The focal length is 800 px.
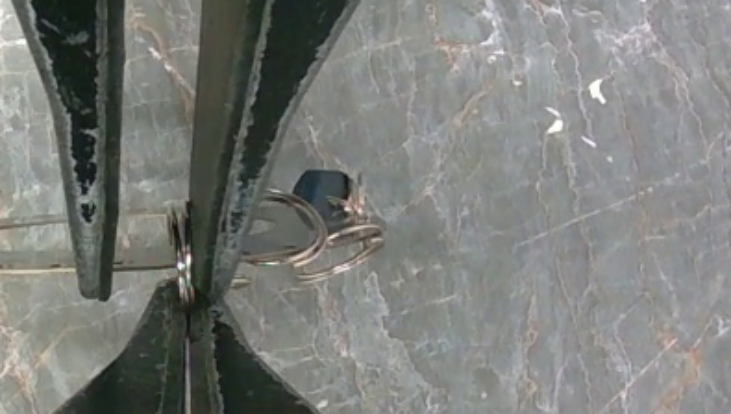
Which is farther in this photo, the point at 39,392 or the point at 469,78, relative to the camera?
the point at 469,78

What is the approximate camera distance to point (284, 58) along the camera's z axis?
0.327ft

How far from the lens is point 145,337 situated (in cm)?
11.1

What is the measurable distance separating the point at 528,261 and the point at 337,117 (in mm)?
108

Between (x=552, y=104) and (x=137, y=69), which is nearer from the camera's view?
(x=137, y=69)

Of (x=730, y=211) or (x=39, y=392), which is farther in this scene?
(x=730, y=211)

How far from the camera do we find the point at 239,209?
0.118 metres

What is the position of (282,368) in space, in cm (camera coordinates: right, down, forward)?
(-3.6, 6.8, 33.6)

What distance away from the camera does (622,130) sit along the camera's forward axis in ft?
1.265

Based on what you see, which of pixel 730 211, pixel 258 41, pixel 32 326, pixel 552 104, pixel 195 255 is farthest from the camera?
pixel 730 211

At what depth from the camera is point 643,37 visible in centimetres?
38.6

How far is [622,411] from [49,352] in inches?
10.23

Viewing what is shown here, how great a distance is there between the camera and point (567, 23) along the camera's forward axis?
1.222 feet

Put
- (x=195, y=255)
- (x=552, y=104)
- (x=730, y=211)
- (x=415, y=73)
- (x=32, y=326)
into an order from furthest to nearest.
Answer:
(x=730, y=211), (x=552, y=104), (x=415, y=73), (x=32, y=326), (x=195, y=255)

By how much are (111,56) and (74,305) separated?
0.231 meters

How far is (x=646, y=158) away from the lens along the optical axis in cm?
39.1

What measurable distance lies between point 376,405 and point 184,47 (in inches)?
6.80

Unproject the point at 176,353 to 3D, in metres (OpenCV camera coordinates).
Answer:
(-0.025, 0.020, 0.105)

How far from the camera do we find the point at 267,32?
3.78 inches

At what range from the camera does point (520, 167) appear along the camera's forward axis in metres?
0.369

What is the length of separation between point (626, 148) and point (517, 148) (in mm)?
53

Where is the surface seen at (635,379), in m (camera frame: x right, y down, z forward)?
(0.120, 0.079, 0.397)

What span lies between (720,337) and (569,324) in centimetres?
7.9
